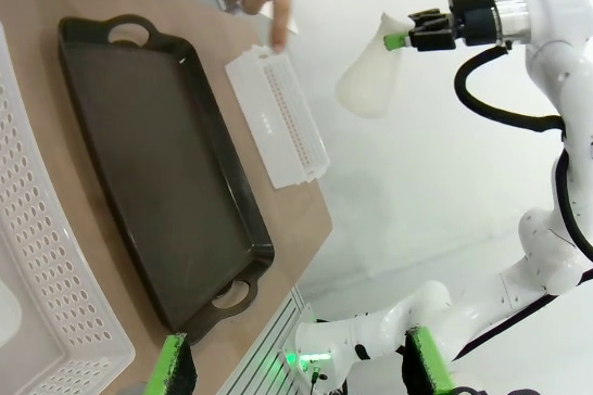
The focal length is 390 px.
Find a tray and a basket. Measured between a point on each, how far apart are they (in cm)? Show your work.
Tray: at (185, 211), depth ≈ 49.9 cm
Basket: at (272, 100), depth ≈ 71.3 cm
Offset in the image plane ≈ 23.8 cm
Depth offset = 71.3 - 49.9 = 21.4 cm
Straight-line distance = √(offset in the image plane² + depth offset²) = √(23.8² + 21.4²) = 32.0 cm
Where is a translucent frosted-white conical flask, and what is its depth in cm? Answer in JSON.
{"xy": [366, 86], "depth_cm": 59.0}
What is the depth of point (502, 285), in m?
0.759
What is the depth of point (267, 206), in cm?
73.3
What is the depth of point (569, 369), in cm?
148.1
